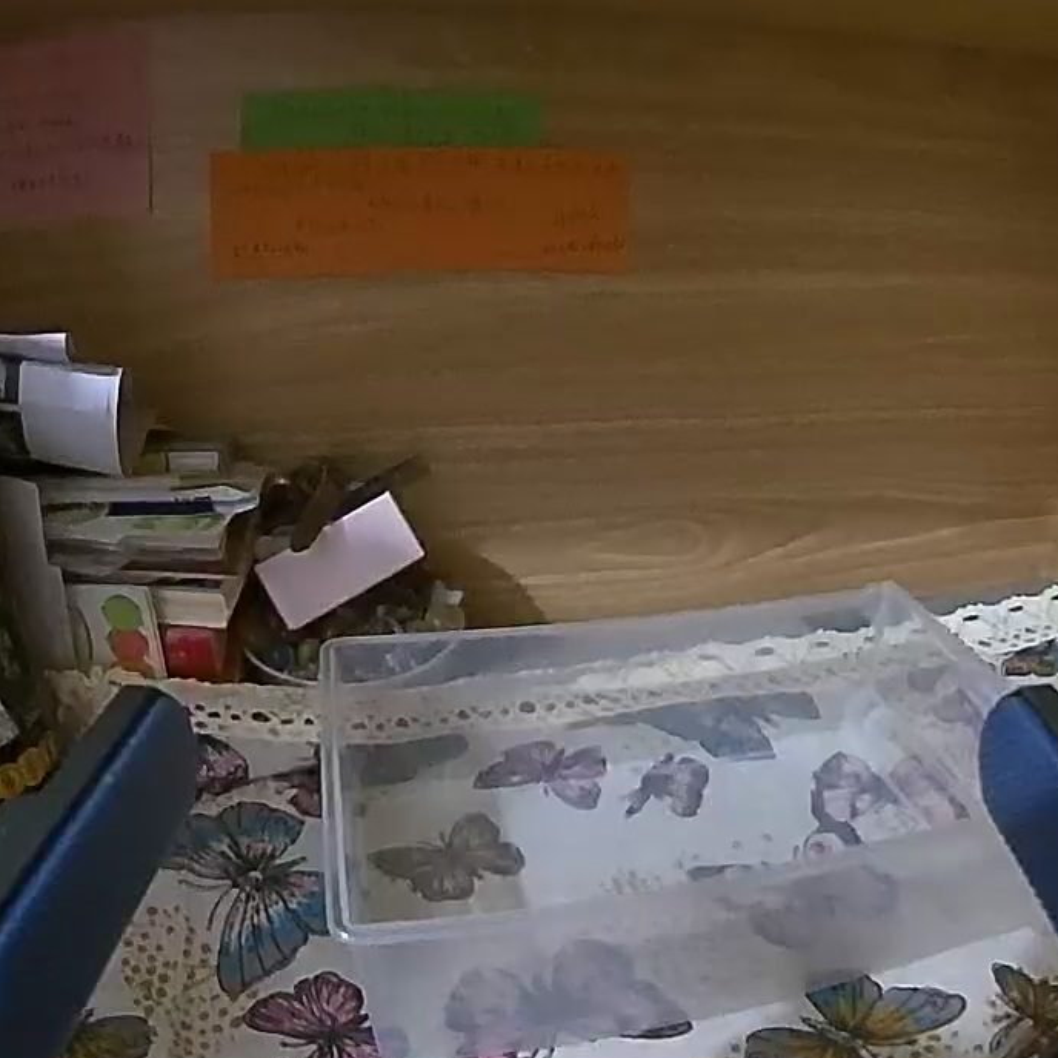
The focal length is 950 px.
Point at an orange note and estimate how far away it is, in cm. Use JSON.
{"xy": [294, 212], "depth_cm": 43.1}
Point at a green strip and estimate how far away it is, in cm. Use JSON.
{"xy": [345, 116], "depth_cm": 42.3}
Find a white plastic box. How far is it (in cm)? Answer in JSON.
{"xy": [592, 831], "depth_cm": 36.5}
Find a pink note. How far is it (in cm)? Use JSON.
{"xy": [29, 129], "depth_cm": 38.4}
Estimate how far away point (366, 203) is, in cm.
43.9
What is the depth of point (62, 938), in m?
0.07
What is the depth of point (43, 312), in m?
0.41
